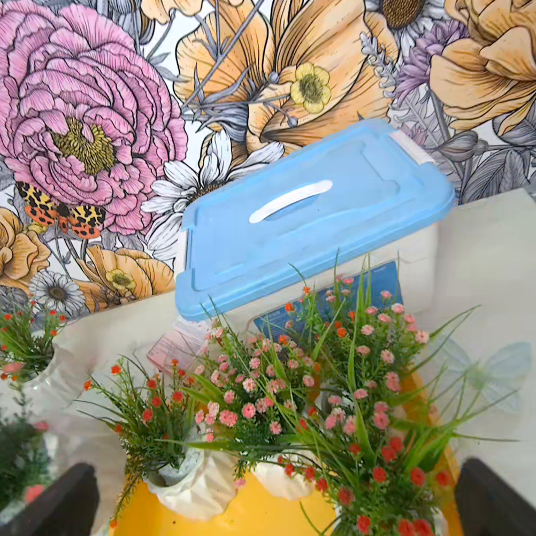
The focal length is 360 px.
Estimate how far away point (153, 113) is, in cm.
56.9
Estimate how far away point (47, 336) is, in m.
0.619
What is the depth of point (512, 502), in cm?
7.6
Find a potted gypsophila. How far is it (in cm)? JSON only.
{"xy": [186, 474], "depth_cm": 41.0}
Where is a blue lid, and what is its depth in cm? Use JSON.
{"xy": [358, 191], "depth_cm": 40.6}
